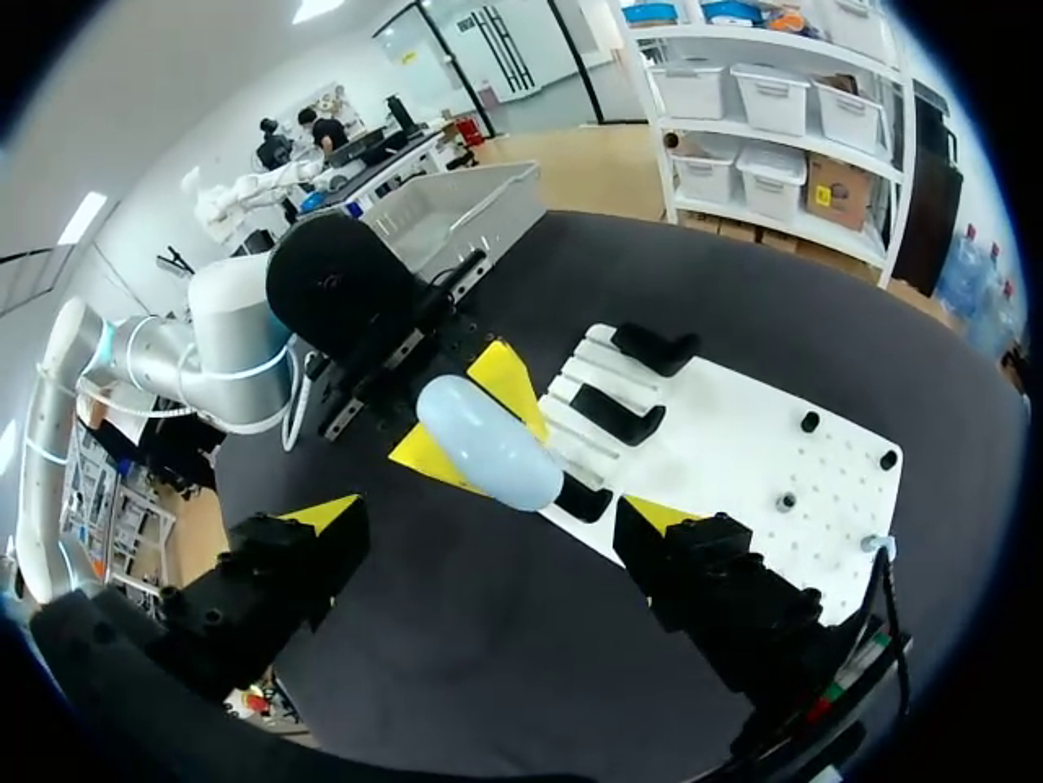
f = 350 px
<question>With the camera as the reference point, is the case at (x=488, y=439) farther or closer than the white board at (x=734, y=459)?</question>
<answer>Closer</answer>
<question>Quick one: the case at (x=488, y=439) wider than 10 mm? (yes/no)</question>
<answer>Yes</answer>
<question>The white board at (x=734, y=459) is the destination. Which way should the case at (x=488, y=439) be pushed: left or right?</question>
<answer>Right</answer>
